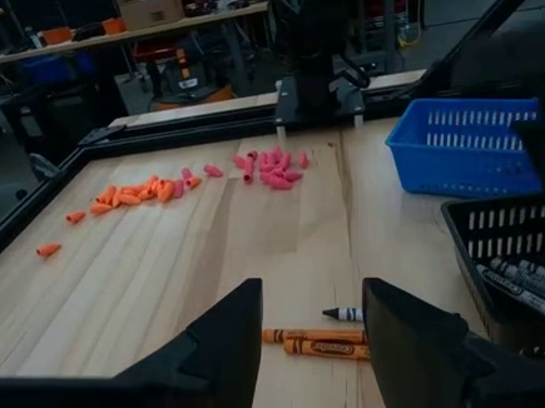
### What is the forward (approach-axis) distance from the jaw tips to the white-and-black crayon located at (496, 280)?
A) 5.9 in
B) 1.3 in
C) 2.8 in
A

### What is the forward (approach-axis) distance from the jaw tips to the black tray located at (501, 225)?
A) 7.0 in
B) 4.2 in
A

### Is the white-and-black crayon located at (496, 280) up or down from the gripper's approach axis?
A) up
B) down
B

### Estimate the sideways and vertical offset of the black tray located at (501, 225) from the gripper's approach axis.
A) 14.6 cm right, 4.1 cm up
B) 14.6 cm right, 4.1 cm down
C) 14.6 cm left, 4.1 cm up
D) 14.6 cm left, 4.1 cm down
B

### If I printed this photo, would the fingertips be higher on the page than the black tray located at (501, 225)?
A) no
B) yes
A

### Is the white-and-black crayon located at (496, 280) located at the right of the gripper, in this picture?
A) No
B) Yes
B

